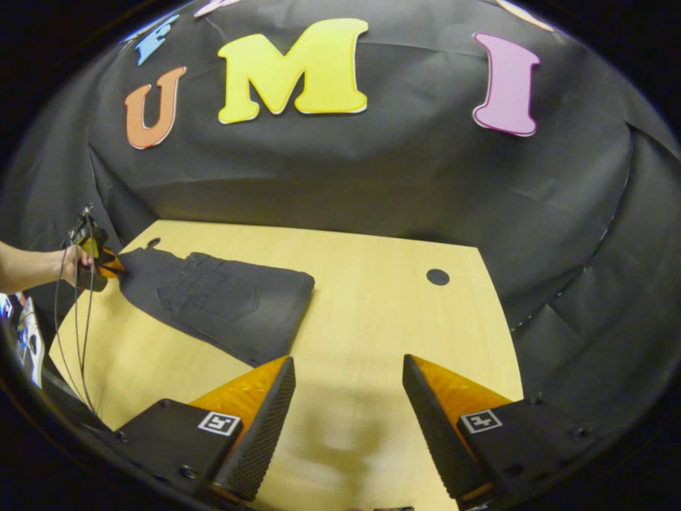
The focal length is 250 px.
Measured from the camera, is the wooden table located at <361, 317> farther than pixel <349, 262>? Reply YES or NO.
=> NO.
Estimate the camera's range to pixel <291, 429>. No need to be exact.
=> 27 cm.
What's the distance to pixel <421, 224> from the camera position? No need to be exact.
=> 56 cm.
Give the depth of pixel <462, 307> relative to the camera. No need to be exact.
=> 45 cm.
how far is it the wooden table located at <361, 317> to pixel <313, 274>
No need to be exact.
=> 16 cm.
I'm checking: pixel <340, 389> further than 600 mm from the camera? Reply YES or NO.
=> NO.
